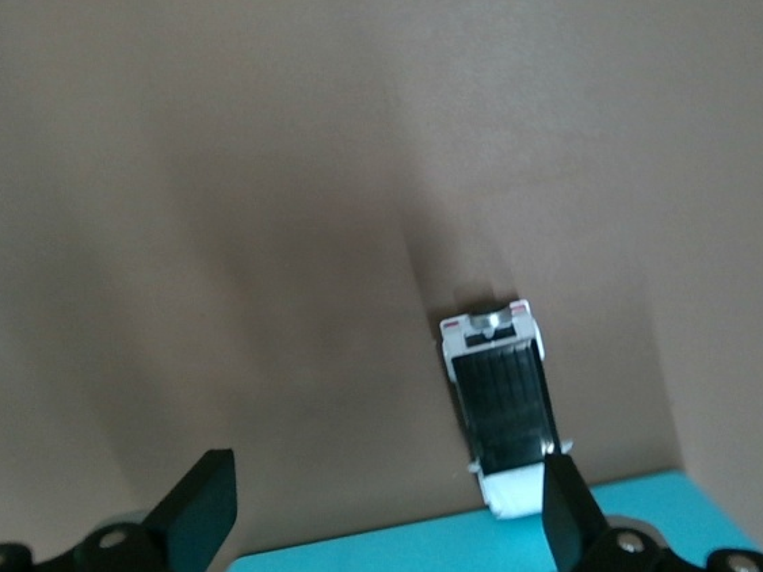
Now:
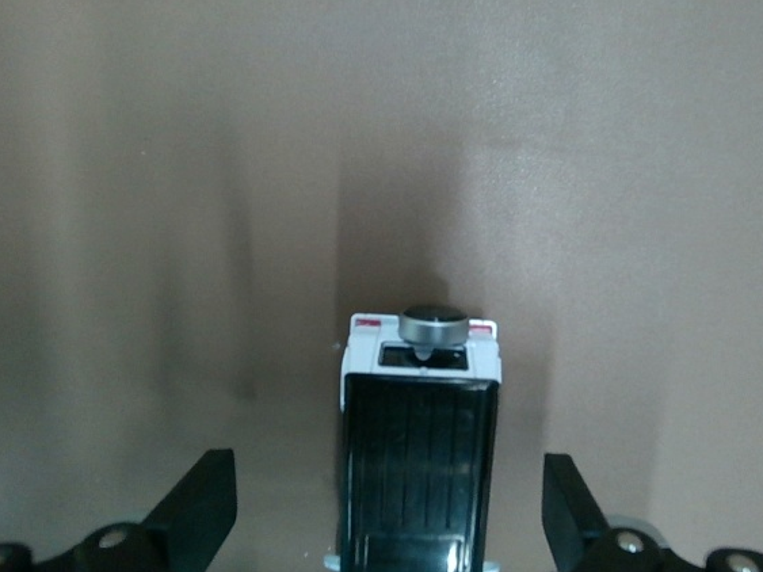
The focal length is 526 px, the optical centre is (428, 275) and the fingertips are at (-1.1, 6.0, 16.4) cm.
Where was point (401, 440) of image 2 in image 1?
[491, 385]
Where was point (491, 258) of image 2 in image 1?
[512, 260]
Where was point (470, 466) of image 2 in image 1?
[535, 389]
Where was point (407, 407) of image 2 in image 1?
[489, 366]
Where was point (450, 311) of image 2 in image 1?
[497, 303]
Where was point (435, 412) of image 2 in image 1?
[506, 364]
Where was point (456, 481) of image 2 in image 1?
[529, 399]
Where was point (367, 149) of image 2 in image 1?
[417, 220]
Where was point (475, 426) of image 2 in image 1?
[530, 366]
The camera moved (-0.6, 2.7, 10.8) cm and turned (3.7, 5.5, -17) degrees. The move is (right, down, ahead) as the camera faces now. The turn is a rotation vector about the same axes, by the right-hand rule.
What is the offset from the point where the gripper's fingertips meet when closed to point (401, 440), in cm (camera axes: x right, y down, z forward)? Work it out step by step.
Same point in image 1: (491, 385)
Lens distortion: small
With the camera's turn undone = (491, 385) rotated by (-3.7, -5.5, 17) degrees = (401, 426)
Disparity in y = 426 − 440 = -14 px
Pixels from centre = 426 − 275 = 151 px
Depth = (focal length × move down − pixels from centre × move ahead) ÷ disparity = (526 × 2.7 − 151 × 10.8) ÷ (-14) = (1420.2 − 1630.8) ÷ (-14) = -210.6 ÷ (-14) = 15.0 cm
Right of the camera = (x − centre x) × depth ÷ focal length = (401 − 428) × 15.0 ÷ 526 = -0.8 cm
Down from the camera = (y − centre y) × depth ÷ focal length = (440 − 275) × 15.0 ÷ 526 = 4.7 cm
From the fingertips = (right, down, depth) − fingertips = (-0.8, 4.7, 15.0) − (-1.1, 6.0, 16.4) = (0.3, -1.3, -1.4) cm
Would closing now pinch that exact spot? maybe
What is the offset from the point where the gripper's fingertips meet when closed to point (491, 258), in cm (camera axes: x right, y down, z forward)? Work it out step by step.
Same point in image 1: (512, 260)
Lens distortion: small
With the camera's turn undone = (512, 260) rotated by (-3.7, -5.5, 17) degrees = (457, 311)
Disparity in y = 311 − 258 = 53 px
Pixels from centre = 311 − 275 = 36 px
Depth = (focal length × move down − pixels from centre × move ahead) ÷ disparity = (526 × 2.7 − 36 × 10.8) ÷ 53 = (1420.2 − 388.8) ÷ 53 = 1031.4 ÷ 53 = 19.5 cm
Right of the camera = (x − centre x) × depth ÷ focal length = (491 − 428) × 19.5 ÷ 526 = 2.3 cm
Down from the camera = (y − centre y) × depth ÷ focal length = (258 − 275) × 19.5 ÷ 526 = -0.6 cm
From the fingertips = (right, down, depth) − fingertips = (2.3, -0.6, 19.5) − (-1.1, 6.0, 16.4) = (3.4, -6.6, 3.1) cm
Would closing now pinch that exact spot? no
